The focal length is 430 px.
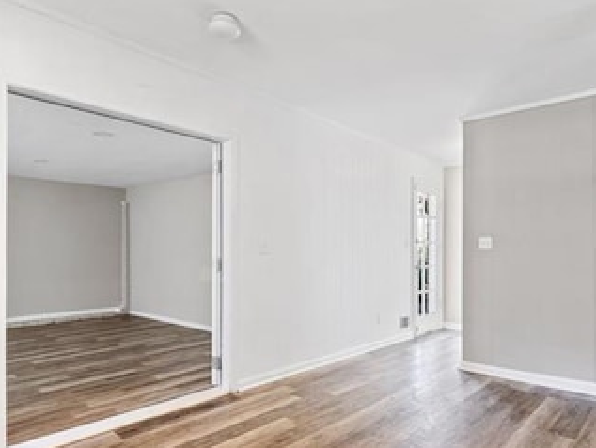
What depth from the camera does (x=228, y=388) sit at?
11.3 feet

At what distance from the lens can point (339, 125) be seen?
190 inches

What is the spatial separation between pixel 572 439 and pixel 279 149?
10.6ft

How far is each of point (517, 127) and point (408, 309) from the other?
2778mm

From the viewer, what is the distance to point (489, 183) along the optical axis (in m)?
4.22

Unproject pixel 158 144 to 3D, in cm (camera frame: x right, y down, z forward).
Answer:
(-163, -90, 538)

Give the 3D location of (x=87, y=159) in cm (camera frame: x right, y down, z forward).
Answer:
(-288, -83, 627)

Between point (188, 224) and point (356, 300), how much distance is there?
11.6 feet

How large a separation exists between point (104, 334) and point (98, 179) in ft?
9.48

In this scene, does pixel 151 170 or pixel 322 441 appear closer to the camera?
pixel 322 441

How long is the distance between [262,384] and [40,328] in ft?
15.5

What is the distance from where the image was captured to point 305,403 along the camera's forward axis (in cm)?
323

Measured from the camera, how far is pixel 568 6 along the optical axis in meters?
2.52

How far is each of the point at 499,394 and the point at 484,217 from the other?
1717 mm

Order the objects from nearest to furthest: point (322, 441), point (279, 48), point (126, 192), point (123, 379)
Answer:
point (322, 441) → point (279, 48) → point (123, 379) → point (126, 192)

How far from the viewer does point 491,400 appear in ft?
10.7

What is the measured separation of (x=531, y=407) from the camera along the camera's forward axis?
10.1 feet

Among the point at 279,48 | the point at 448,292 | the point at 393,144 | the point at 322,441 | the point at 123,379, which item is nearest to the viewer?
the point at 322,441

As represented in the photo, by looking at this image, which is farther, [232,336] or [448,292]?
[448,292]

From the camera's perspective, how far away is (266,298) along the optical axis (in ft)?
12.6

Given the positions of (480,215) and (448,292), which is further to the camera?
(448,292)

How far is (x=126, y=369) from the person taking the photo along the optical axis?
4235mm

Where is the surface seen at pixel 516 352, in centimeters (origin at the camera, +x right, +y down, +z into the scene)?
(209, 124, 386)
